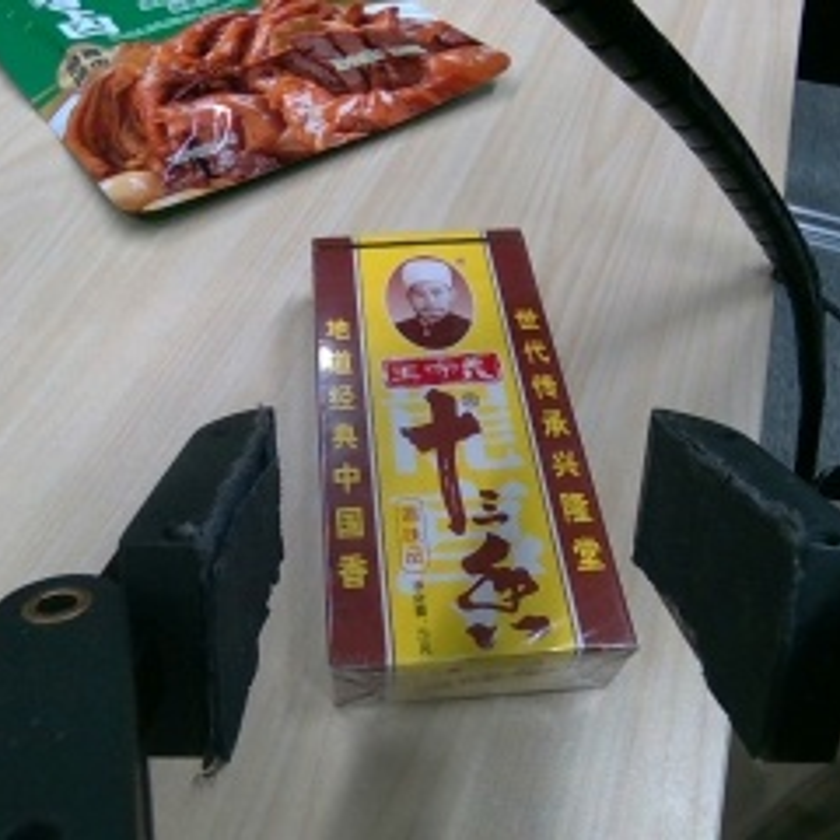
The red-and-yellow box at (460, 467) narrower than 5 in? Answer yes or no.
yes
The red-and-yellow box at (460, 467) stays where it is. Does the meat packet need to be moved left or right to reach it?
right
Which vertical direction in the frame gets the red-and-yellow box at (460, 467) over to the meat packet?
up
